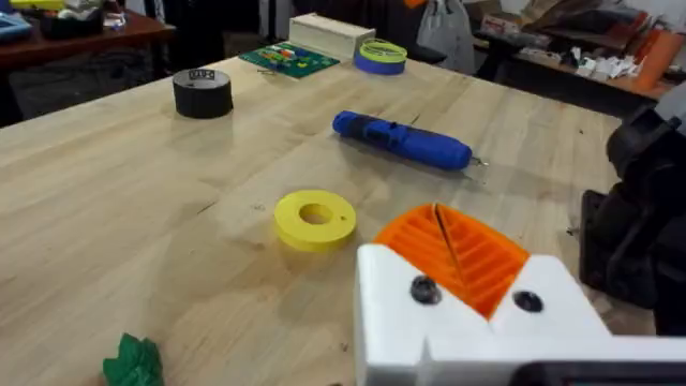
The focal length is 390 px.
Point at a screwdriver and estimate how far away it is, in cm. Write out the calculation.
Pixel: (424, 146)
Edge pixels: (333, 120), (469, 159)
Apparent span = √((469 − 333)² + (159 − 120)²) = 141 px
Real span ≈ 20.5 cm
Distance from the camera = focal length × real span / apparent span = 390 × 20.5 / 141 = 56.7 cm
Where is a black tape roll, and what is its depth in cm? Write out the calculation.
Pixel: (200, 85)
Edge pixels: (175, 95), (230, 91)
Apparent span = √((230 − 175)² + (95 − 91)²) = 55 px
Real span ≈ 8.1 cm
Distance from the camera = focal length × real span / apparent span = 390 × 8.1 / 55 = 57.4 cm
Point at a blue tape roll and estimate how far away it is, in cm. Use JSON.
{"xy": [375, 68], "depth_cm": 86.3}
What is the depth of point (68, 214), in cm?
39.8
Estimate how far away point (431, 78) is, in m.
0.888
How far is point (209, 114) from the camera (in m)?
0.596
